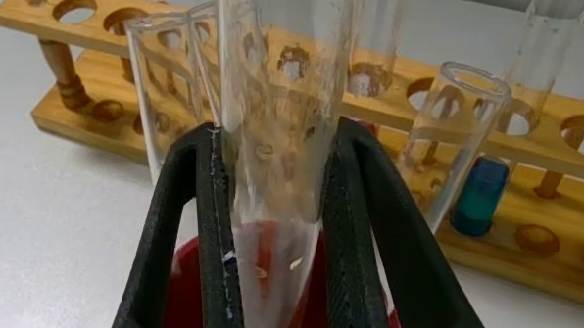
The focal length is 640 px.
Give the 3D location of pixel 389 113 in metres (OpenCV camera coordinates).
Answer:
(0.037, -0.020, 0.258)

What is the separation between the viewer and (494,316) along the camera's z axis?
297mm

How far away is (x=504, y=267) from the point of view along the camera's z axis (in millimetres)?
304

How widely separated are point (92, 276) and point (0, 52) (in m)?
0.206

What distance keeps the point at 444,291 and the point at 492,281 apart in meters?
0.224

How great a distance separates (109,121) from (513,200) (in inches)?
8.56

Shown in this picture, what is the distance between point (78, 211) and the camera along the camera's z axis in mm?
331

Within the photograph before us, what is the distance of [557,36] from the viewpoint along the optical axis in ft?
0.729

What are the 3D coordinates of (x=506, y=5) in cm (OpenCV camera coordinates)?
(14.5, -10.9, 45.8)

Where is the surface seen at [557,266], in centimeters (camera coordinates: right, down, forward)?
(11.8, 4.6, 30.1)

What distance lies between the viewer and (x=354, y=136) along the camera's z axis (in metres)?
0.132

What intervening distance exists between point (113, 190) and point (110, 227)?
25mm

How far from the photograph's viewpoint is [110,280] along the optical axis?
11.96 inches

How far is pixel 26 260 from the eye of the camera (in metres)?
0.309

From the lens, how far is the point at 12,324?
0.937ft

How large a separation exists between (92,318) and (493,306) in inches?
7.26

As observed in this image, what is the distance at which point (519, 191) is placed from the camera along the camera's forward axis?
326 millimetres
